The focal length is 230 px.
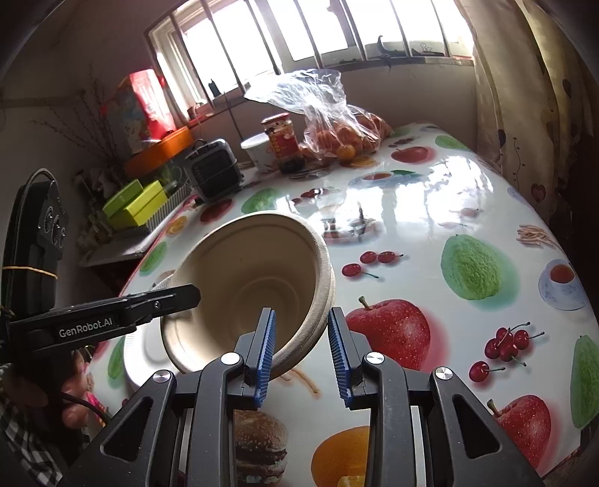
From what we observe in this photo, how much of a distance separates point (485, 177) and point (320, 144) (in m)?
0.35

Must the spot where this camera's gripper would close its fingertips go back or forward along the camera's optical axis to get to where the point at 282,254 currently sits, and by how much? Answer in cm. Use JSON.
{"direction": "forward", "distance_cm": 5.3}

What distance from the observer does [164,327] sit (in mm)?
139

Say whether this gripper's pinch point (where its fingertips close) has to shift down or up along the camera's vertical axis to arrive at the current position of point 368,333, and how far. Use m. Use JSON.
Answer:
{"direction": "down", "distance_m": 0.033}

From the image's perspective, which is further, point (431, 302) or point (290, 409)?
point (431, 302)

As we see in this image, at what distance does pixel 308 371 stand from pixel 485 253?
8.73 inches

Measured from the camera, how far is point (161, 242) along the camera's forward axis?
1.558ft

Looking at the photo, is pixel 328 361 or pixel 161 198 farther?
pixel 161 198

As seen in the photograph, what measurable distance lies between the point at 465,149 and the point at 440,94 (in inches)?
12.19

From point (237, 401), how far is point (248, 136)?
0.84 metres

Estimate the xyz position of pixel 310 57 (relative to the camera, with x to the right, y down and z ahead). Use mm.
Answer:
(40, -662, 565)

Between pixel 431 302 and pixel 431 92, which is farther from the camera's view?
pixel 431 92

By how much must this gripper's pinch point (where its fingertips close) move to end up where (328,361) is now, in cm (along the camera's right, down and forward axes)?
(2.4, 5.5, 5.3)

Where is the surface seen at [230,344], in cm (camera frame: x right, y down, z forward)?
(-5.6, 7.3, 17.2)

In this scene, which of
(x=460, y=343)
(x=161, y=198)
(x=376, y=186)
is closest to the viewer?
(x=460, y=343)

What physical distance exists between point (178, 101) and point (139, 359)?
3.014 ft

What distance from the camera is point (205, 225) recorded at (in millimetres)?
455

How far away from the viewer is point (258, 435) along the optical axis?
5.77 inches

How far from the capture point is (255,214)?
18.3 cm

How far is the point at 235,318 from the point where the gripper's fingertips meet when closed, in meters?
0.08

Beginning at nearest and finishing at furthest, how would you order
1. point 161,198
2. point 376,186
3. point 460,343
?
point 460,343
point 376,186
point 161,198

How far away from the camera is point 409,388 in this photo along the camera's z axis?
6.5 cm

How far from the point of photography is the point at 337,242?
28.6 centimetres

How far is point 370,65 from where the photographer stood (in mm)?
487

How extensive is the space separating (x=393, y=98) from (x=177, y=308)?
2.418 feet

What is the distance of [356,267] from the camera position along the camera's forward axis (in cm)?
24.9

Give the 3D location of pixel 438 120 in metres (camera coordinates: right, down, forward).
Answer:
(0.435, -0.421, 0.533)
